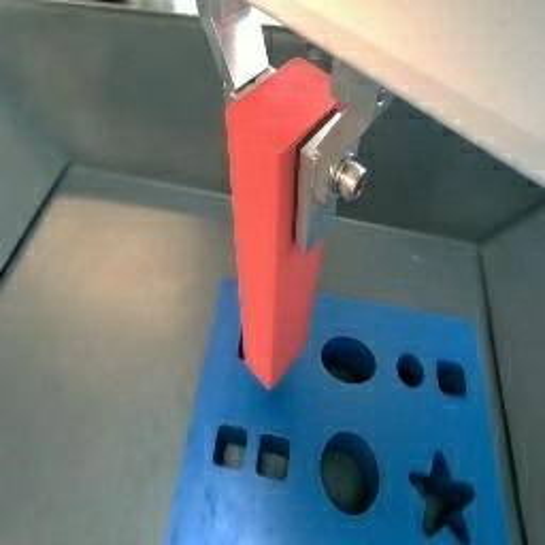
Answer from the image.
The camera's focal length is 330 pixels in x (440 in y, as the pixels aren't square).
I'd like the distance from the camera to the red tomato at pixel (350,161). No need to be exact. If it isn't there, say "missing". missing
Find the blue block and give the pixel. If it isn't there, say "missing". (373,458)
